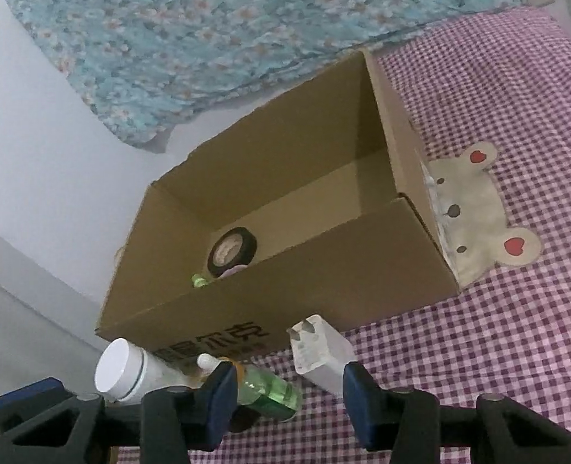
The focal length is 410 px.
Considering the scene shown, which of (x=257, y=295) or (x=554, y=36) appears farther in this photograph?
(x=554, y=36)

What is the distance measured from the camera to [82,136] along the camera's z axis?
1.059m

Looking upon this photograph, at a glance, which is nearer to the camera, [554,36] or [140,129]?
[554,36]

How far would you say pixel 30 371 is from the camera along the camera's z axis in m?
0.984

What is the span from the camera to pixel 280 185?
480mm

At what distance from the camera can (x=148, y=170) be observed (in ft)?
4.031

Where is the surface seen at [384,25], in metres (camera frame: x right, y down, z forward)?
(0.239, -0.515, 0.908)

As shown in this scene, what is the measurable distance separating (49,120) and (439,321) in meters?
1.102

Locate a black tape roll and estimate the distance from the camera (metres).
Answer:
(231, 244), 0.480 metres

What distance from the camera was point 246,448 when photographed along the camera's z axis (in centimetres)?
30.8

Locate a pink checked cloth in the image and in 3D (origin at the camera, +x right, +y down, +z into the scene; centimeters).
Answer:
(570, 283), at (19.1, 3.0, 22.7)

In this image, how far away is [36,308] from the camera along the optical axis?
1.017 meters

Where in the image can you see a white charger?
(320, 353)

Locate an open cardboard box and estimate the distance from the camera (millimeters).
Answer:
[294, 283], 273 millimeters

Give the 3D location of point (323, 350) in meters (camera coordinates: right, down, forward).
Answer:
(0.025, 0.079, 0.268)

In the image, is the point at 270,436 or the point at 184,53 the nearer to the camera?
the point at 270,436

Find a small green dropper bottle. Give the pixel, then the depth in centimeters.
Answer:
(270, 392), 28.1 centimeters

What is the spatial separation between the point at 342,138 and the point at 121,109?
94.9 cm

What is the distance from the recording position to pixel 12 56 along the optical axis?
0.909m

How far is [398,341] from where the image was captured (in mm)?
287

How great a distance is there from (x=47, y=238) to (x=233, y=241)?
64.6cm

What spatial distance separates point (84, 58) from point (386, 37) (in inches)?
33.41

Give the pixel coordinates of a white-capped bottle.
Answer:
(123,368)
